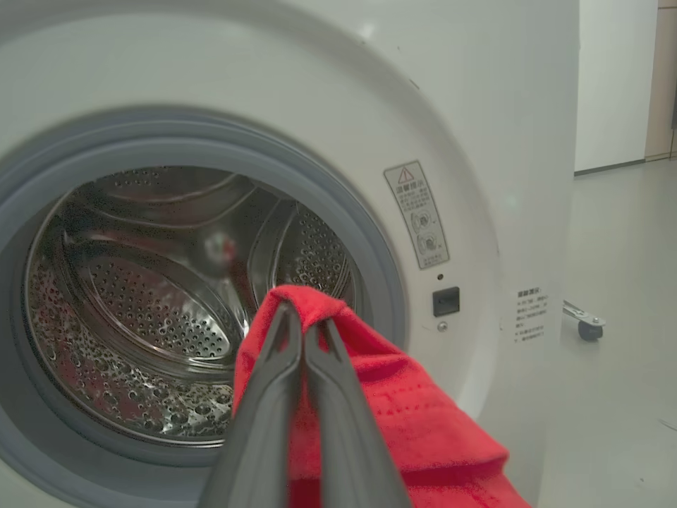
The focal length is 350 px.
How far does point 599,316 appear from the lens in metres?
1.056

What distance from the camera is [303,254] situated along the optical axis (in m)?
0.546

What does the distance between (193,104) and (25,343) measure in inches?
9.19

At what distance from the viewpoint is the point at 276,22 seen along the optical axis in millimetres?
177

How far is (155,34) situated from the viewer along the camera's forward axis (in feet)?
0.543

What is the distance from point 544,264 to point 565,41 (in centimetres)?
15.1

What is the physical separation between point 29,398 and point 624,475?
85.0cm

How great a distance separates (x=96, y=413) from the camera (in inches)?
11.87

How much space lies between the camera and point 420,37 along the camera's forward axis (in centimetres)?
19.7

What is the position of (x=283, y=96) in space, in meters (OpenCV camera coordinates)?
(-0.032, -0.092, 0.197)

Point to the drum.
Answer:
[139,310]

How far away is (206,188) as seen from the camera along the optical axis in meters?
0.442

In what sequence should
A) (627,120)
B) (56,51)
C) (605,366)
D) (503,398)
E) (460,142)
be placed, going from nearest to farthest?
1. (56,51)
2. (460,142)
3. (503,398)
4. (605,366)
5. (627,120)

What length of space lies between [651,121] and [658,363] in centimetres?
274.7

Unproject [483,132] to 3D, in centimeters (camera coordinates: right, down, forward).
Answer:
(9.2, -7.7, 22.7)

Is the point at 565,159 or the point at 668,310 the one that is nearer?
the point at 565,159

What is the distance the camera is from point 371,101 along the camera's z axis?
8.36 inches

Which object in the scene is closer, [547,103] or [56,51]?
[56,51]
